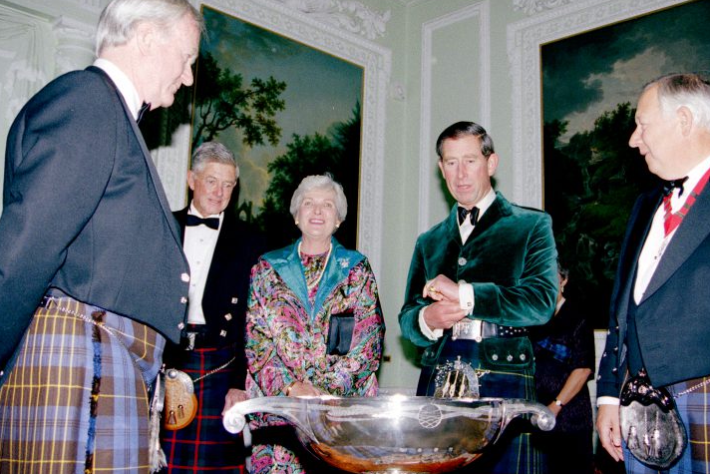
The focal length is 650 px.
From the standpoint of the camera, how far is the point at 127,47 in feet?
5.48

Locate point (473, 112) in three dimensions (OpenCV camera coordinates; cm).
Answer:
(109, -114, 594)

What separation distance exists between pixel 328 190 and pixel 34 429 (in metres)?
1.89

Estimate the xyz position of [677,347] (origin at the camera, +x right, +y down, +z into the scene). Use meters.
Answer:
(0.78, 0.27, 1.50)

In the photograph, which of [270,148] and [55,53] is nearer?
[55,53]

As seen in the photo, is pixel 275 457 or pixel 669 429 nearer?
pixel 669 429

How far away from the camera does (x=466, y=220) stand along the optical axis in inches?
99.8

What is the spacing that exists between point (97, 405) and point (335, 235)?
14.3 ft

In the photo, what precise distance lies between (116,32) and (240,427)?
1.00 m

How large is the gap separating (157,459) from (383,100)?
515 centimetres

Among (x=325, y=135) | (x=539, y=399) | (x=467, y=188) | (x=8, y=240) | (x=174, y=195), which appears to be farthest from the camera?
(x=325, y=135)

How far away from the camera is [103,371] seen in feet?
4.66

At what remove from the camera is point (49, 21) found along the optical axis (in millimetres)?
4163

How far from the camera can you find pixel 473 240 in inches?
95.9

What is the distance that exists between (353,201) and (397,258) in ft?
2.37

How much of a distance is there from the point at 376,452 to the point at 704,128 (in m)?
1.18

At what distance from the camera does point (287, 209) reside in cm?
544

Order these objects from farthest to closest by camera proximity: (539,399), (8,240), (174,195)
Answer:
1. (174,195)
2. (539,399)
3. (8,240)

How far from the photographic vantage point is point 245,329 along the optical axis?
3.01 metres

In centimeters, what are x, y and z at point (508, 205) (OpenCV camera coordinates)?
(59, -12, 247)

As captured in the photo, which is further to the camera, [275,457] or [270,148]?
[270,148]

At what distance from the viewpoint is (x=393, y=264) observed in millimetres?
6200

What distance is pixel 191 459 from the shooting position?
9.74ft
